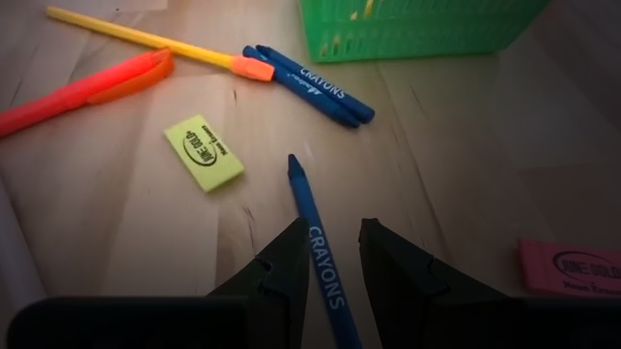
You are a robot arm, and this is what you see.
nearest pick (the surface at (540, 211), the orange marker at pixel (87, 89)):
the surface at (540, 211)
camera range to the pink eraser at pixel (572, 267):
12 cm
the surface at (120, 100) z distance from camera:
17 cm
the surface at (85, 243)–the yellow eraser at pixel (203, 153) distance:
6 cm
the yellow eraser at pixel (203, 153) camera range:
14 cm
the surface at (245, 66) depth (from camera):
18 cm
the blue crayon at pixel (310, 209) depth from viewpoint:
13 cm
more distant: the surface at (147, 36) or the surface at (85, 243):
the surface at (147, 36)
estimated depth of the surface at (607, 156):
16 cm
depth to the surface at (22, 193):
14 cm
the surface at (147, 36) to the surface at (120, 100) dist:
5 cm
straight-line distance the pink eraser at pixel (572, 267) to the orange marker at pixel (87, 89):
24 cm
